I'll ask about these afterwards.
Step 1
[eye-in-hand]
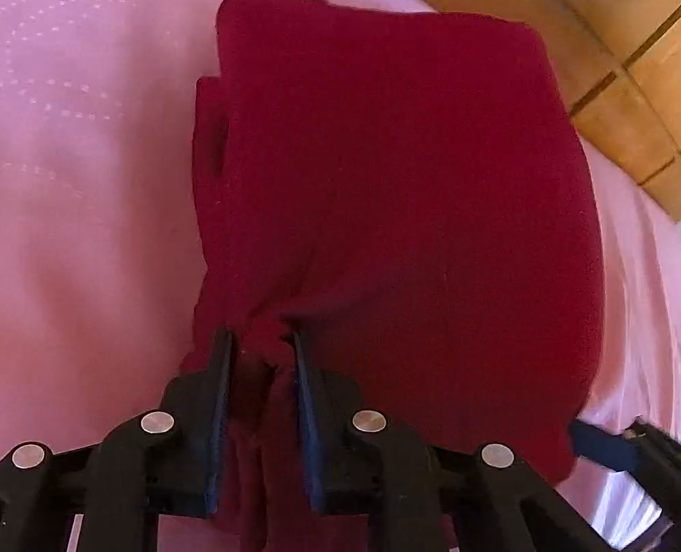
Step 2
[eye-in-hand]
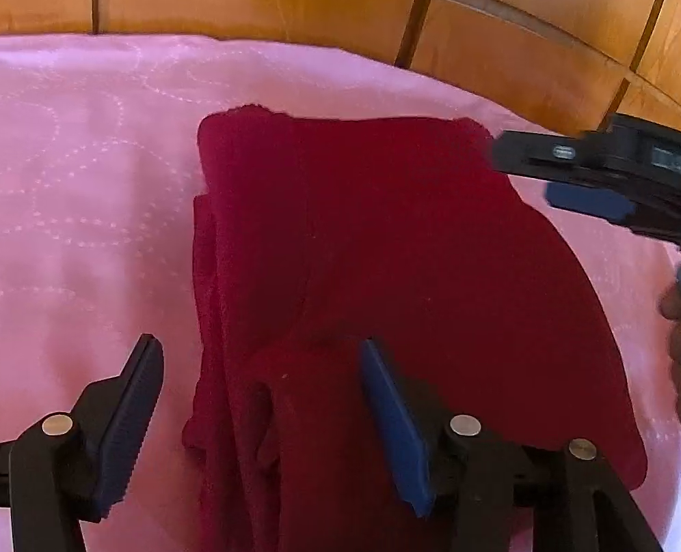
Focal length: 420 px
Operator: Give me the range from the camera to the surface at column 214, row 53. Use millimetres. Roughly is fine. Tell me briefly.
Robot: Close to 388 millimetres.
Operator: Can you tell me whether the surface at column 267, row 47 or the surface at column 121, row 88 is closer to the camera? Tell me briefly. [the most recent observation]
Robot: The closer one is the surface at column 121, row 88.
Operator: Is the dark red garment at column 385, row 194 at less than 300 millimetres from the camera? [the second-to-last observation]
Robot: Yep.
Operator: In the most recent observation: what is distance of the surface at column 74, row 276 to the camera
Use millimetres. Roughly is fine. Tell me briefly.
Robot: The surface at column 74, row 276 sits about 193 millimetres away.
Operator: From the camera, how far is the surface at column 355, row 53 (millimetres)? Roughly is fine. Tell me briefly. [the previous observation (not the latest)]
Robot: Around 160 millimetres.
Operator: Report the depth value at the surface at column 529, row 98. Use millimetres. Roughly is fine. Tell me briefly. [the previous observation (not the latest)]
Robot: The surface at column 529, row 98 sits about 194 millimetres away.
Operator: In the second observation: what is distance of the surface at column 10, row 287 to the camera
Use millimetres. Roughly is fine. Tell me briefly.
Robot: That's 174 millimetres.
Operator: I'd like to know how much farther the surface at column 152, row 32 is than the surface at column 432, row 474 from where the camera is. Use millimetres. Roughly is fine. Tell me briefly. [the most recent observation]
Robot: It's 342 millimetres farther away.
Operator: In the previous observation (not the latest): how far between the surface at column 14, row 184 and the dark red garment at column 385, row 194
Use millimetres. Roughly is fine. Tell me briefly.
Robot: Looks like 144 millimetres.
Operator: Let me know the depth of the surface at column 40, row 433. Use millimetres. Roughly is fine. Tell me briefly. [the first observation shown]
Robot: Somewhere near 104 millimetres.
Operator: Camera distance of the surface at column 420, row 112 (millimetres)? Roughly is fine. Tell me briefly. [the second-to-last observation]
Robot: I'd say 161 millimetres.
